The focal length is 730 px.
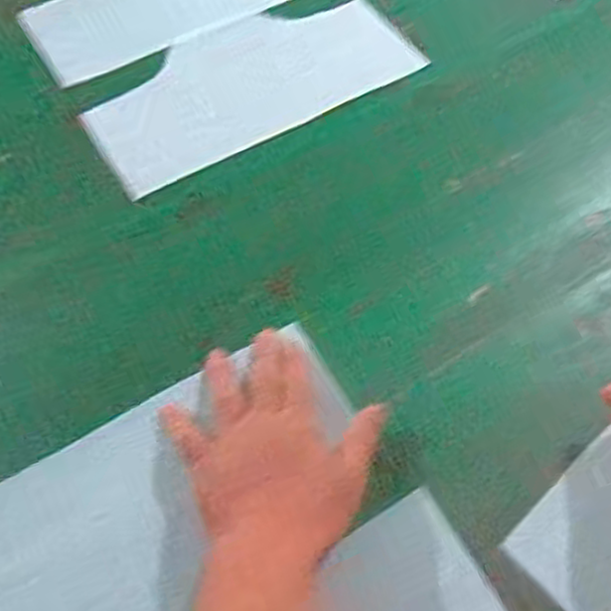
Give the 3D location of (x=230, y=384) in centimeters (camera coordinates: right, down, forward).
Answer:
(-5.5, 6.1, 58.0)

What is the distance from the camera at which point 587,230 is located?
641 millimetres

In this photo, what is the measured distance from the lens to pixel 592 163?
70.3cm

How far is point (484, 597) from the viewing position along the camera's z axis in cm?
49.8

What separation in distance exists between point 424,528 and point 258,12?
0.585 metres

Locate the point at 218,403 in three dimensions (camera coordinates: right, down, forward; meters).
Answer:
(-0.063, 0.074, 0.567)

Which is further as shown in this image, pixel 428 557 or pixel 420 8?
pixel 420 8

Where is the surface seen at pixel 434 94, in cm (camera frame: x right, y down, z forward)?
(13.8, -22.4, 75.9)

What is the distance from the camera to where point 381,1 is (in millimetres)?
808

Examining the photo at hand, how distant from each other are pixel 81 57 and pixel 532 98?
0.466 m

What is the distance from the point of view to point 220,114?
75.0cm

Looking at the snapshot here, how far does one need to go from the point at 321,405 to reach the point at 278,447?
6.2cm

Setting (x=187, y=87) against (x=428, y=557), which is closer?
(x=428, y=557)

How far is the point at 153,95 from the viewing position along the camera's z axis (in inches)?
30.03

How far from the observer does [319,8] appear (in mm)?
817

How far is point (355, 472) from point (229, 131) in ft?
1.253

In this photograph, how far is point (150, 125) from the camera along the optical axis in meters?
0.739

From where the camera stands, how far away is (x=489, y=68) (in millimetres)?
759

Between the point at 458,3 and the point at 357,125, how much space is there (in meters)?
0.197

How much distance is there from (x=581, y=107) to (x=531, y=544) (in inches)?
17.95
